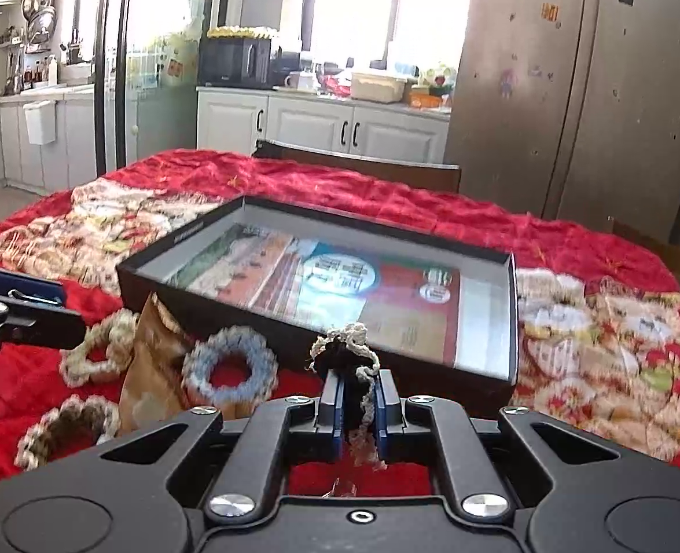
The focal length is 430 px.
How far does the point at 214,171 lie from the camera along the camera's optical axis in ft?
2.317

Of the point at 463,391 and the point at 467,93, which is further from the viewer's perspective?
the point at 467,93

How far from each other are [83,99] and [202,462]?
2822 millimetres

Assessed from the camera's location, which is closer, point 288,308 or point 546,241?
point 288,308

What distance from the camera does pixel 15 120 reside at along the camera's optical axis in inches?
99.01

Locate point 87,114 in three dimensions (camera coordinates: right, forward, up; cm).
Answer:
(-154.9, 216.8, 97.6)

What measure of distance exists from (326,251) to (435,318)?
0.150 meters

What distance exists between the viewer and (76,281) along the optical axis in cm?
37.3

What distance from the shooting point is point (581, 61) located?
114.3 centimetres

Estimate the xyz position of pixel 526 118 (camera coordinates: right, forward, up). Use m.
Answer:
(0.627, 1.299, 0.538)

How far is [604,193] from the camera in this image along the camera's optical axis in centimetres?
128.4

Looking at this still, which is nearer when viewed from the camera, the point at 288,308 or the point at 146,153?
the point at 288,308

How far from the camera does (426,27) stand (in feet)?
6.504

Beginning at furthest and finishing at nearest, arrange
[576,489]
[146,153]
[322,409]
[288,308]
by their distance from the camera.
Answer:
[146,153]
[288,308]
[322,409]
[576,489]

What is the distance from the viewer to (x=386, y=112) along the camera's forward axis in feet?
5.974

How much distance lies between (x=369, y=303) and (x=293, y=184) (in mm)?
343

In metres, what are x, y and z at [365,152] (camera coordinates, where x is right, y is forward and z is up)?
(0.113, 1.916, 0.568)

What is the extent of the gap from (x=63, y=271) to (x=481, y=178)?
4.455ft

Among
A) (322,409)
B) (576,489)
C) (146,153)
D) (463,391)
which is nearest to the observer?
(576,489)

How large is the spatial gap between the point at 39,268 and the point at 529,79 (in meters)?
1.440

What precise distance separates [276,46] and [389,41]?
0.614 m

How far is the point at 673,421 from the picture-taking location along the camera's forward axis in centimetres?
26.3

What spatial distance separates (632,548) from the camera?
3.8cm
